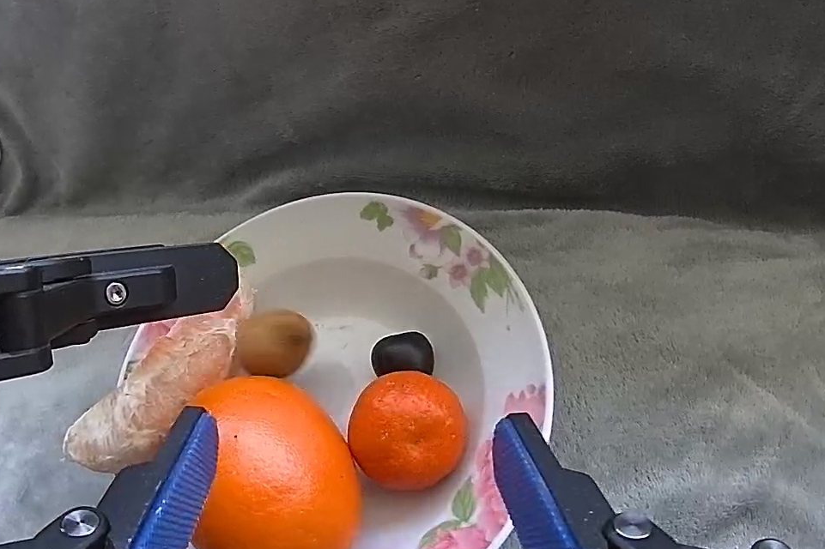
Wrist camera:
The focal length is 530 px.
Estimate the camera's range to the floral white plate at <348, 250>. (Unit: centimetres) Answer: 22.7 centimetres
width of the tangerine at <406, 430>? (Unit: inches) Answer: 1.6 inches
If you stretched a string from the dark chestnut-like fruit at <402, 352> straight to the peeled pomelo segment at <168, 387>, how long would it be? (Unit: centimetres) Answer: 8.8 centimetres
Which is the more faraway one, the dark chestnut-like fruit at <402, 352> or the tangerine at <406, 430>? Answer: the dark chestnut-like fruit
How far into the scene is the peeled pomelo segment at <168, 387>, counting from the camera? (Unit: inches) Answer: 7.4 inches
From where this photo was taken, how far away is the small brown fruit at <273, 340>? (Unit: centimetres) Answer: 20.4 centimetres
